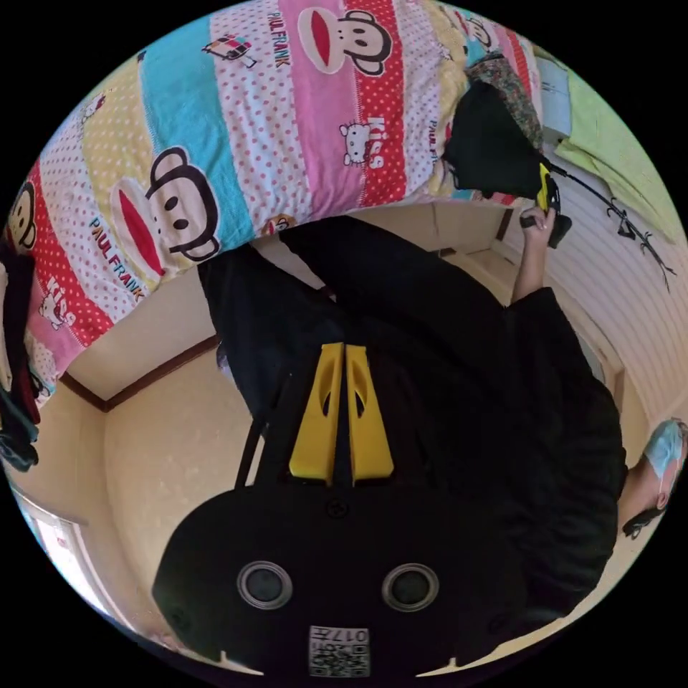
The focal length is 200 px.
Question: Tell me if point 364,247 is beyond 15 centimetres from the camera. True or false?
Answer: true

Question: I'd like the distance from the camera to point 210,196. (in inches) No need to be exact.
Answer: about 7 inches

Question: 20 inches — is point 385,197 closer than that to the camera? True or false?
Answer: true

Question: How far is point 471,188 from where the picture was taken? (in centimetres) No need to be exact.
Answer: about 35 centimetres

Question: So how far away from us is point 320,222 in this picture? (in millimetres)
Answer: about 417 millimetres

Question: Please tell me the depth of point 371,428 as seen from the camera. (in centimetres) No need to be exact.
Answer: about 7 centimetres

